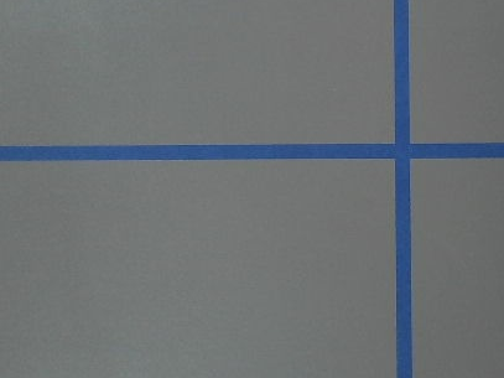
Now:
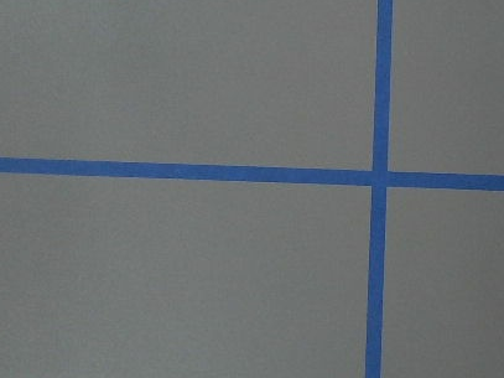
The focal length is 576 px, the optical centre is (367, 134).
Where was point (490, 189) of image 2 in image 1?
out of view
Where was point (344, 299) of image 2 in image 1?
[373, 270]
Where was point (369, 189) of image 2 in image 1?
[393, 161]
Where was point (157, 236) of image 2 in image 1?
[186, 216]
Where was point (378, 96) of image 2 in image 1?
[397, 70]
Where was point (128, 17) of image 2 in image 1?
[149, 4]
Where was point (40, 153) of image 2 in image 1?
[67, 139]
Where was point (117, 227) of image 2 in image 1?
[145, 209]
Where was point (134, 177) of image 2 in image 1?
[161, 160]
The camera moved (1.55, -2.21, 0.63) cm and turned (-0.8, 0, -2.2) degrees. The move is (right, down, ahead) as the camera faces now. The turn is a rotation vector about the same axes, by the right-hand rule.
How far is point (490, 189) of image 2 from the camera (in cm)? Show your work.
Match in image 1: out of view, so can't triangulate
Depth ~ 37.5 cm
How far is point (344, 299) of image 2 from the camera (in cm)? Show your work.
Match in image 1: (373, 270)
Lens distortion: small
With the camera's turn undone = (373, 270) rotated by (0.8, 0, 2.2) degrees = (368, 262)
Shift in y = 262 - 299 = -37 px
Pixels from centre = 262 - 134 = 128 px
Depth = (focal length * move down - pixels from centre * move ahead) / shift = (576 * (-2.21) - 128 * 0.63) / (-37) = (-1272.96 - 80.64) / (-37) = -1353.6 / (-37) = 36.6 cm
